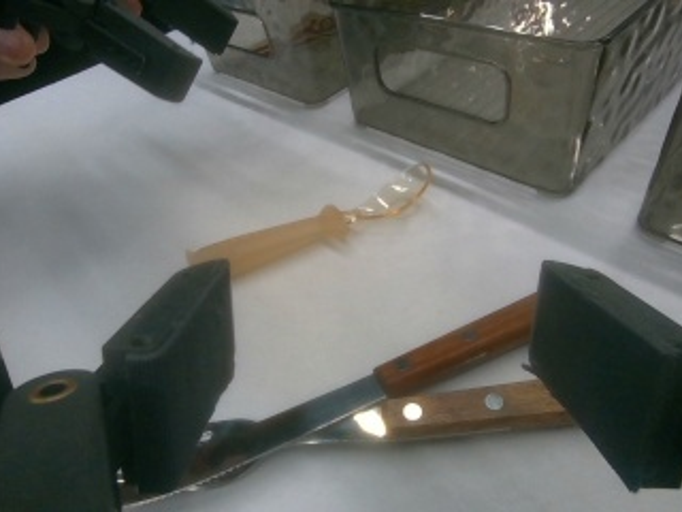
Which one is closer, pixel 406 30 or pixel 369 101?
pixel 406 30

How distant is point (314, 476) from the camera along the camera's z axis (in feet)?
0.517

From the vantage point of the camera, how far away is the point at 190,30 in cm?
25.7

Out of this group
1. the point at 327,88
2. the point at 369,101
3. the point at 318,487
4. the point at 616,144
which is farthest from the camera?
the point at 327,88

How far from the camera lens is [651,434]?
0.068 m

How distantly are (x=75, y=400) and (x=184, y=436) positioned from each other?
19mm

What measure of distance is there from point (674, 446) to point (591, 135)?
0.582 ft

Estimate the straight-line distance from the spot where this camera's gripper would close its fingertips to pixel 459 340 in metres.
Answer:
0.069

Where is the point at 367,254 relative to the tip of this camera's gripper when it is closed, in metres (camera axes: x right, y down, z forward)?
(0.004, -0.007, 0.113)

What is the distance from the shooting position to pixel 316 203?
26.1 cm

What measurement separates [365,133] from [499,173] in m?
0.096

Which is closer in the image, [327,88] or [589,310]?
[589,310]

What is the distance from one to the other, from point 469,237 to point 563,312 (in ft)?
0.455

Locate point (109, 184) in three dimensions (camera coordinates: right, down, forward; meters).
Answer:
(-0.158, -0.049, 0.315)

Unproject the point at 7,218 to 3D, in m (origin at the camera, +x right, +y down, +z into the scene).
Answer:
(-0.223, -0.025, 0.308)

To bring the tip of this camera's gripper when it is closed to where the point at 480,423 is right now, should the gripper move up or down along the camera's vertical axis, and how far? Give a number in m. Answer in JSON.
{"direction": "down", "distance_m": 0.047}

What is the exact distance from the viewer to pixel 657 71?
0.778 ft

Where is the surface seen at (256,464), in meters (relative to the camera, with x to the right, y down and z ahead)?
(-0.030, 0.074, 0.164)

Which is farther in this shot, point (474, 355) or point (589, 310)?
point (474, 355)

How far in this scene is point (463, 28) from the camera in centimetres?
20.6

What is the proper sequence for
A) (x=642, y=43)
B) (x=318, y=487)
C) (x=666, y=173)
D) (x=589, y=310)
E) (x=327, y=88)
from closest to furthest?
(x=589, y=310) → (x=318, y=487) → (x=666, y=173) → (x=642, y=43) → (x=327, y=88)

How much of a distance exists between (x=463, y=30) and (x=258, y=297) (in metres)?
0.153

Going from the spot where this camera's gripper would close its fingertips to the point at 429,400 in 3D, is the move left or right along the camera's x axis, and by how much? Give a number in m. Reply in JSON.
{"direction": "right", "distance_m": 0.021}

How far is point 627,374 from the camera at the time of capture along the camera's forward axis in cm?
7.2

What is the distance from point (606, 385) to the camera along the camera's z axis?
7.6 centimetres

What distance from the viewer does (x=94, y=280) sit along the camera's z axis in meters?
0.248

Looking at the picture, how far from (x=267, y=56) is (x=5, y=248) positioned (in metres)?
0.216
